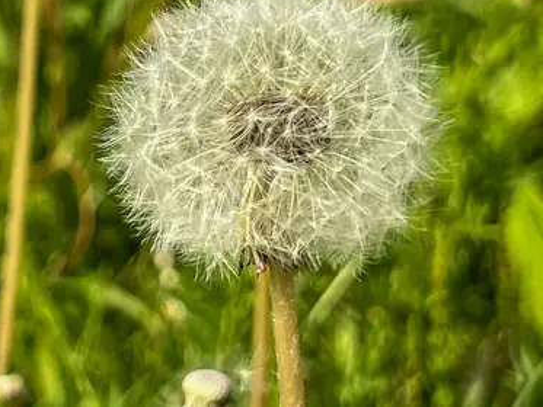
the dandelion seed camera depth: 9.5 inches
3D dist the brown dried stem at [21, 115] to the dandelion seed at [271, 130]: 4.3 inches
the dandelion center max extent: 0.6 inches
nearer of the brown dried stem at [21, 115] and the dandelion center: the dandelion center
